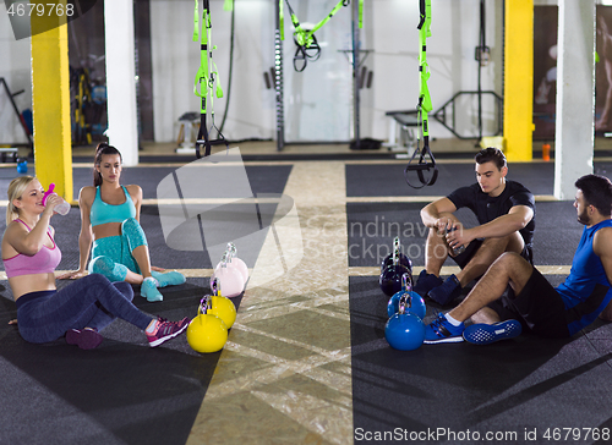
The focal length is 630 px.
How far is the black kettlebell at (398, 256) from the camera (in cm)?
428.9
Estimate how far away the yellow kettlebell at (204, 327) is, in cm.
334.0
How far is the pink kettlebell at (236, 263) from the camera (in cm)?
434.4
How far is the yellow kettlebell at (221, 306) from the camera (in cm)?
364.1
